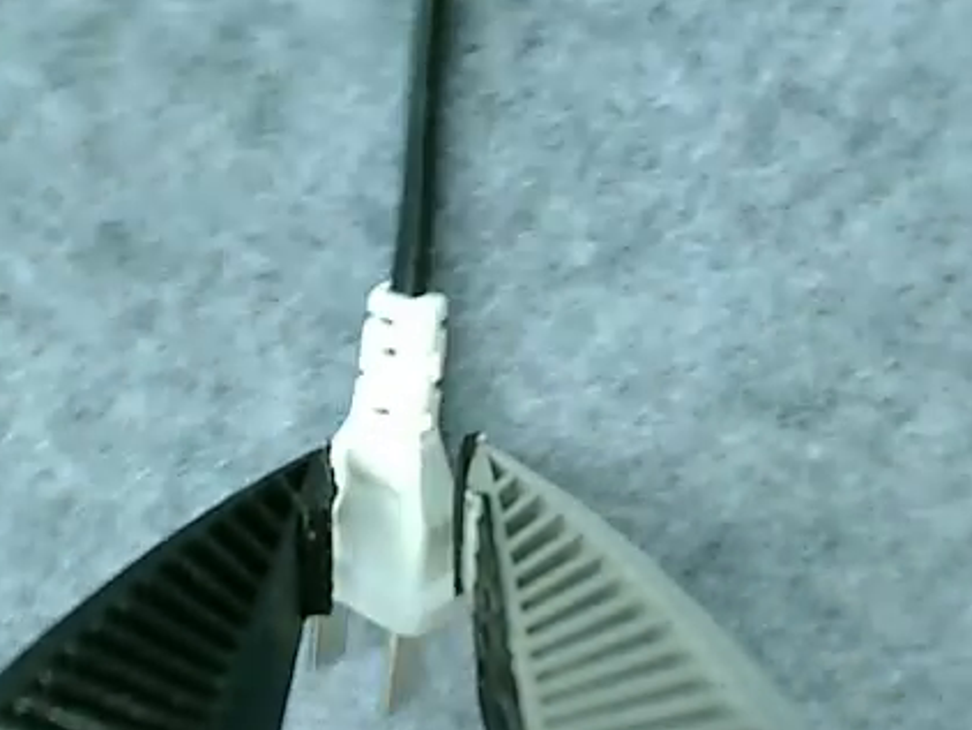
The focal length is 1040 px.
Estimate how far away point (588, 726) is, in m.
0.083
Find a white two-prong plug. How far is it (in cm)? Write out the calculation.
Pixel: (397, 496)
Edge pixels: (336, 490), (453, 501)
Span in pixels = sqrt((453 - 336)^2 + (501 - 490)^2) = 118 px
Actual span: about 1.4 cm
Depth = focal length * actual span / span in pixels = 1040 * 1.4 / 118 = 12.3 cm
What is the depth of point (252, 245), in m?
0.120
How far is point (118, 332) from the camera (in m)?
0.126
